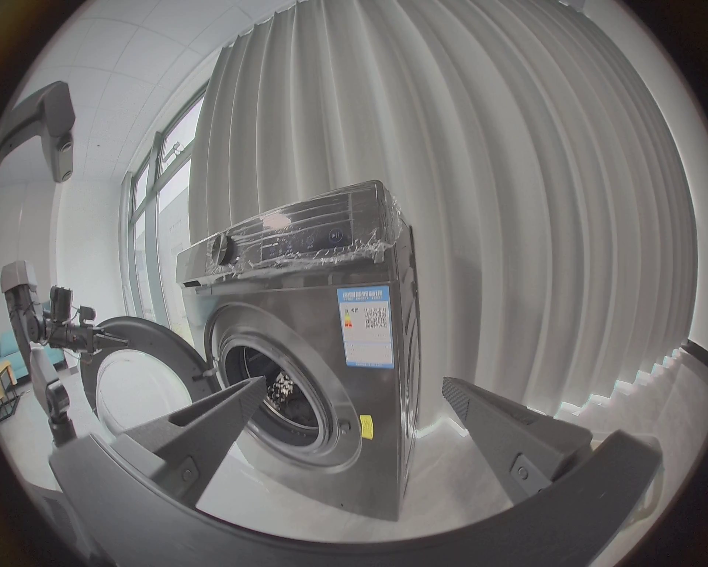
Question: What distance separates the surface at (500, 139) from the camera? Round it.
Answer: Roughly 46 cm.

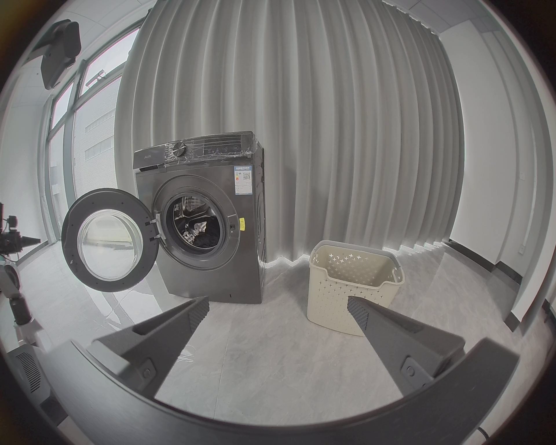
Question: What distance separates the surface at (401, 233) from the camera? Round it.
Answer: Roughly 114 cm.

